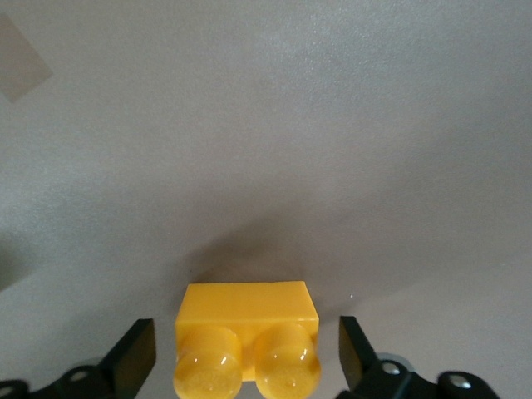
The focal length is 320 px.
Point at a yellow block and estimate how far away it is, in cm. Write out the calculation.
Location: (243, 332)
Edge pixels: (176, 340), (317, 340)
Span in the image = 317 - 176 = 141 px
Actual span ≈ 6.1 cm
Depth = focal length · actual span / span in the image = 320 · 6.1 / 141 = 13.8 cm
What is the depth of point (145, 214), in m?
0.16
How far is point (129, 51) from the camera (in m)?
0.14
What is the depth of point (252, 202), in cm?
16.3
